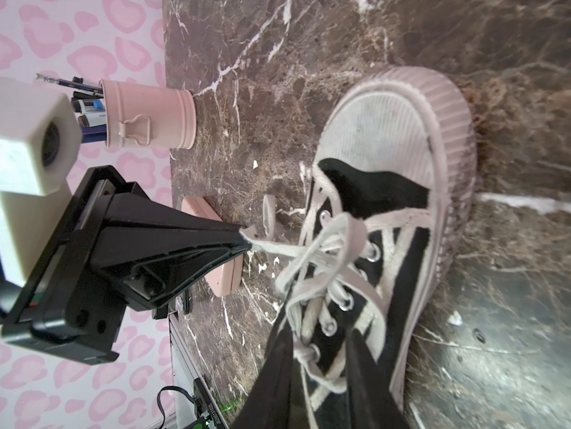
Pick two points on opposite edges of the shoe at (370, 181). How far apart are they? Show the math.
True span ≈ 15.6 cm
Opposite edges: (301, 383), (410, 67)
Apparent span = √((410 − 301)² + (383 − 67)²) = 334 px
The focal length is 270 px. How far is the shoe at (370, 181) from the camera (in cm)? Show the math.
Distance from the camera = focal length × true span / apparent span = 270 × 15.6 / 334 = 12.6 cm
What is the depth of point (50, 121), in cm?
10.0
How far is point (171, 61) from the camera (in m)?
0.507
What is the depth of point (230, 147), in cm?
34.2
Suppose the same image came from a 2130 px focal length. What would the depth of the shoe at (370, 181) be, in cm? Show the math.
Distance from the camera = focal length × true span / apparent span = 2130 × 15.6 / 334 = 99.5 cm
